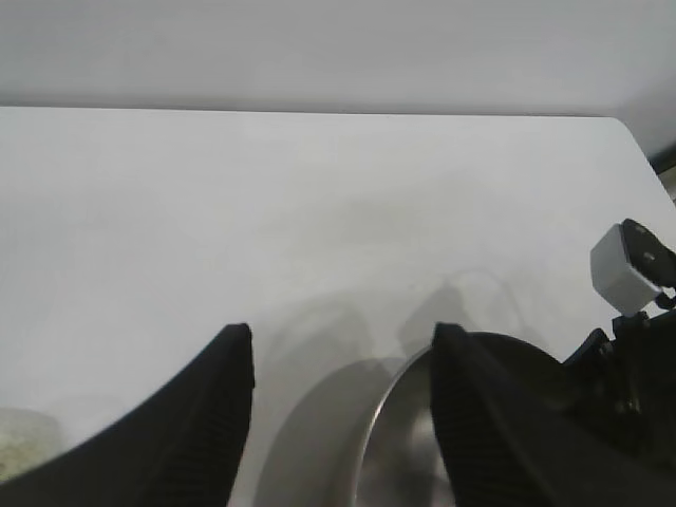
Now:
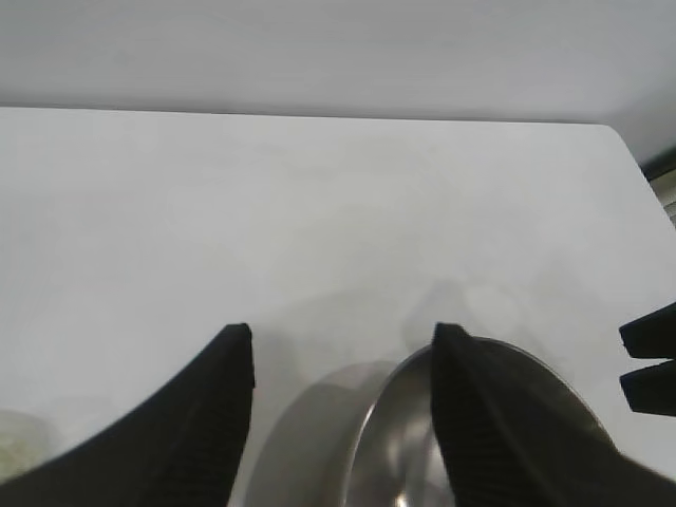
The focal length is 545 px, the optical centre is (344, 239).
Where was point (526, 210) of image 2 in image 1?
[533, 205]
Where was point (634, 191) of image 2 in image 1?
[642, 184]
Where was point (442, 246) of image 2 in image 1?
[449, 242]
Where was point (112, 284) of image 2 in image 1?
[120, 283]
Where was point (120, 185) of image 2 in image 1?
[127, 184]
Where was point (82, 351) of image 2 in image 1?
[91, 350]
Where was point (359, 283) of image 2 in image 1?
[366, 280]
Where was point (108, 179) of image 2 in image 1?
[114, 178]
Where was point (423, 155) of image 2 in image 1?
[429, 151]
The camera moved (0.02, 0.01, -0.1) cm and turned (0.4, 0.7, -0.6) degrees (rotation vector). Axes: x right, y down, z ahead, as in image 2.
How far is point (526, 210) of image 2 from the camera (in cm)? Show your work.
Match in image 1: (533, 205)
Lens distortion: small
Without the rotation = (533, 205) rotated by (-0.4, -0.7, 0.6) degrees = (526, 211)
Shift in y = 211 − 210 = 1 px, too small to triangulate
Depth ≈ 54.7 cm
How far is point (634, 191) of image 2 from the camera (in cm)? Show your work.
Match in image 1: (642, 184)
Lens distortion: small
Without the rotation = (642, 184) rotated by (-0.4, -0.7, 0.6) degrees = (634, 191)
Shift in x = 634 − 634 = 0 px, too small to triangulate
Depth ≈ 67.4 cm
